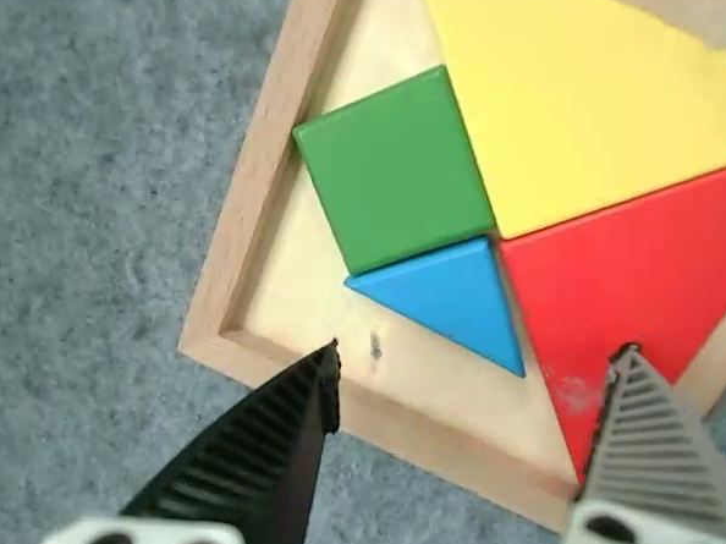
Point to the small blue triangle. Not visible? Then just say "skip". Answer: (x=451, y=300)
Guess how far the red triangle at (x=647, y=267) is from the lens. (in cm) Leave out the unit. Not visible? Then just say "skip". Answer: 11.6
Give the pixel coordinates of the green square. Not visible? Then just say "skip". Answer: (x=395, y=169)
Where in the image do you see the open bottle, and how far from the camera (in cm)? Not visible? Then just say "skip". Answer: skip
